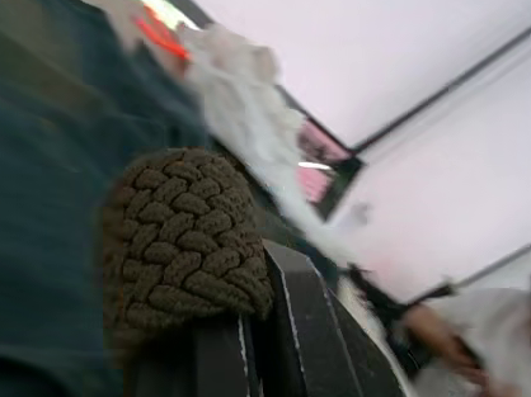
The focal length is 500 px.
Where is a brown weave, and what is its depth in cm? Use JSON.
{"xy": [181, 242], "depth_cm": 7.2}
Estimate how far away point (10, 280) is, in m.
0.20
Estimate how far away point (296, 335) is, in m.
0.06
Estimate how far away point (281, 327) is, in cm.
6.7
